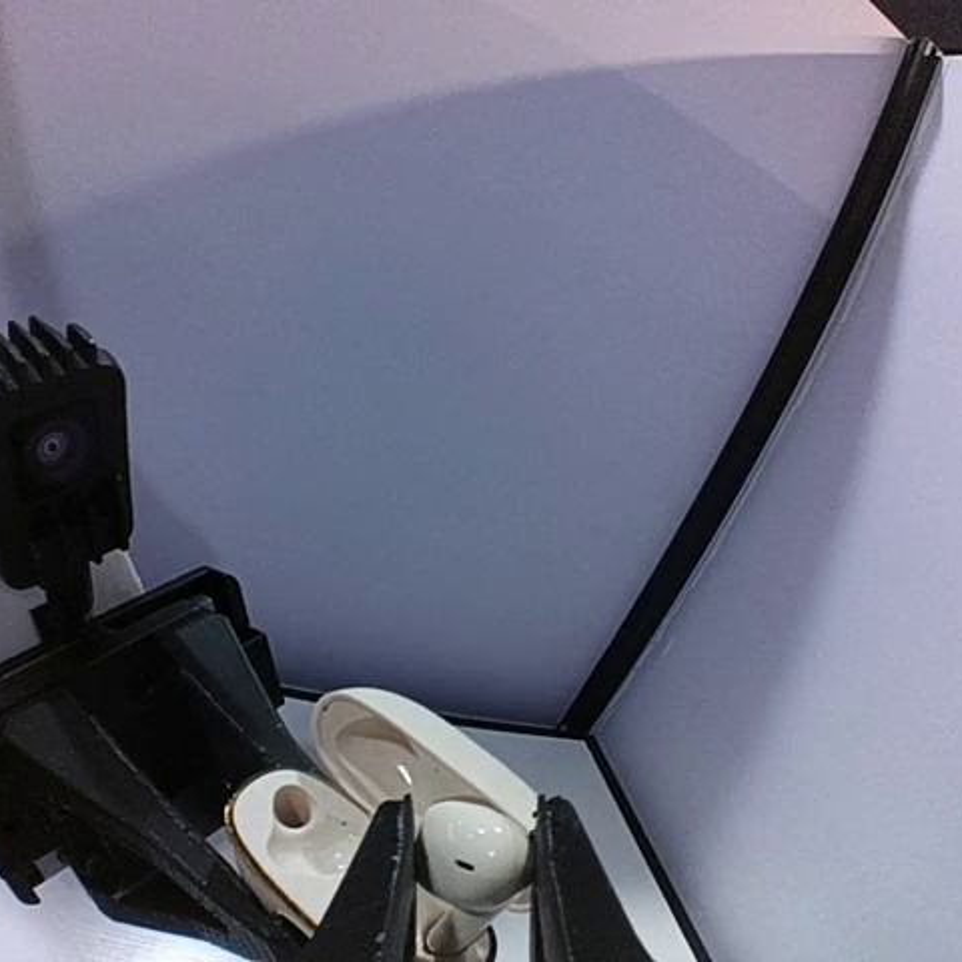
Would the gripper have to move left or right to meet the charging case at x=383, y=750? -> Left.
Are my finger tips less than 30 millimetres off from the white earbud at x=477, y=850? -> Yes.
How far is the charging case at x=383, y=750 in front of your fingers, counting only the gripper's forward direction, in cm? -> 2.1 centimetres.
